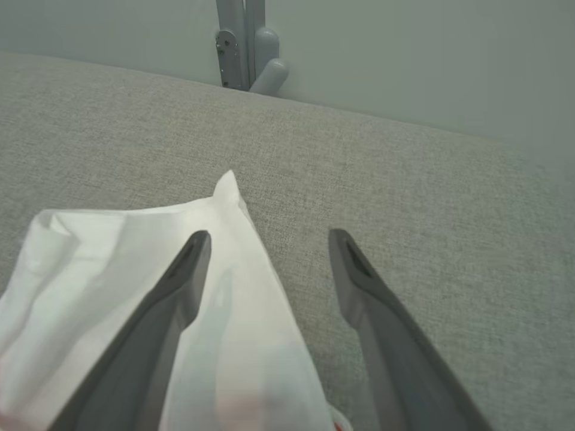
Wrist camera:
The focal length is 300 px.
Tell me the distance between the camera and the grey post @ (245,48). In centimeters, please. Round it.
48
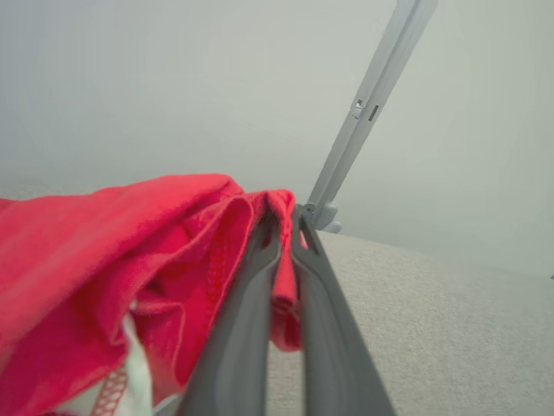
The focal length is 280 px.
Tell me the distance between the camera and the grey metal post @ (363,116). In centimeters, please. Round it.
58
